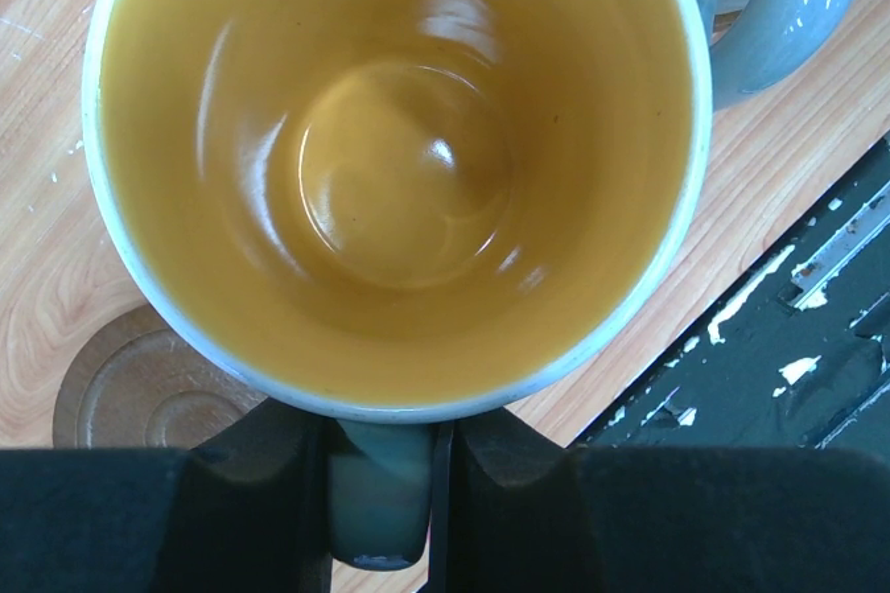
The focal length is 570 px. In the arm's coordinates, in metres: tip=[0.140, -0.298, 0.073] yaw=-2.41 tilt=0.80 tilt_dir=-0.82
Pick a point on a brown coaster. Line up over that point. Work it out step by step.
Brown coaster: at (147, 395)
Going straight down, the gripper lands at: (390, 352)
Error right in the picture ≈ -0.090 m
Error up in the picture ≈ -0.029 m
Picture right, in the arm's axes = (cos(yaw), sin(yaw)) = (cos(-2.41), sin(-2.41)) = (-0.744, -0.668)
Picture up, in the arm's axes = (-sin(yaw), cos(yaw)) = (0.668, -0.744)
Move = error right * picture right + error up * picture up = -0.090 * (-0.744, -0.668) + (-0.029) * (0.668, -0.744) = (0.048, 0.082) m
New position = tip + move = (0.140, -0.298) + (0.048, 0.082) = (0.188, -0.216) m
Length of the move = sqrt(0.048^2 + 0.082^2) = 0.095 m
Already lined up (within 0.02 m)? 0.095 >= 0.02, so no
